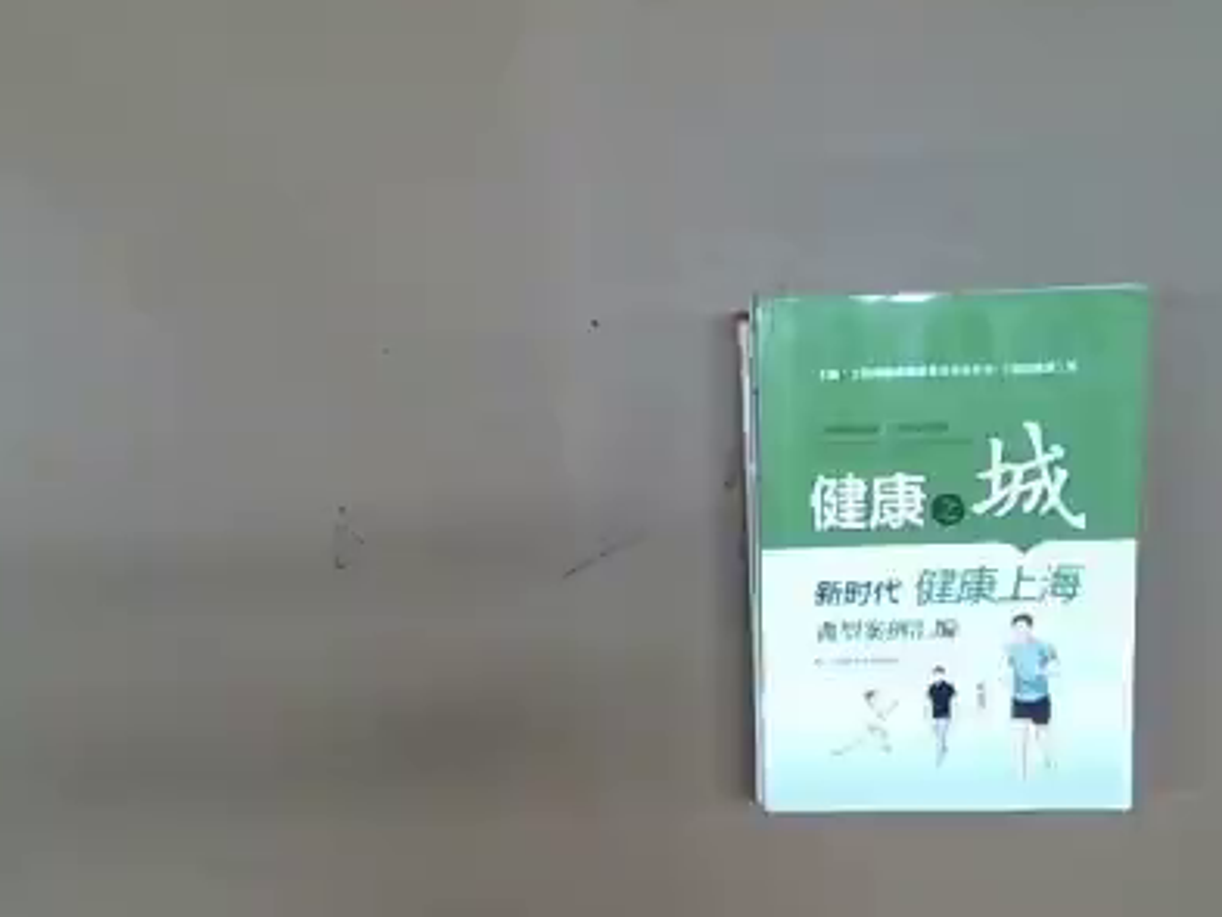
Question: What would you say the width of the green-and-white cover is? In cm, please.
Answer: 17.4 centimetres

